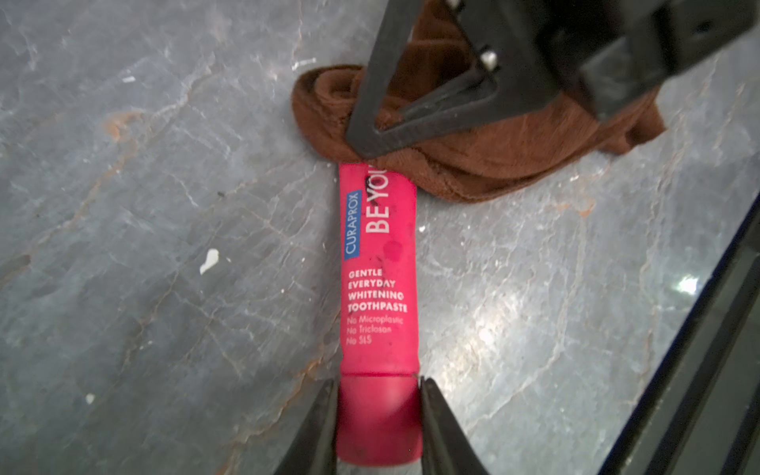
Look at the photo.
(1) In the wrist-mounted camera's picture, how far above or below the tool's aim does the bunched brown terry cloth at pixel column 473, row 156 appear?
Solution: 2.5 inches up
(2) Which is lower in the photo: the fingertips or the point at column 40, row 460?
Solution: The point at column 40, row 460
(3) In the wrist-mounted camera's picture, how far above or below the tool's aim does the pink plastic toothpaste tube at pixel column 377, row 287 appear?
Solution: 1.2 inches up
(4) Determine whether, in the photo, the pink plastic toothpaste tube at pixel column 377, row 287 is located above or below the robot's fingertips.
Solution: Above
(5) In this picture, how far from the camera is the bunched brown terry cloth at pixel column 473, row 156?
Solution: Roughly 4.8 inches
